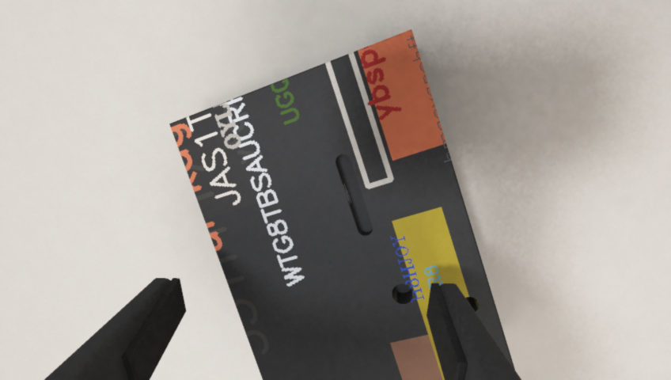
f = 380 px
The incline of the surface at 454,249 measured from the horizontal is 0 deg.
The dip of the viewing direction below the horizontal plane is 77 deg.
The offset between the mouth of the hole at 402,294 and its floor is 0.010 meters.
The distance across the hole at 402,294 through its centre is 0.008 meters.
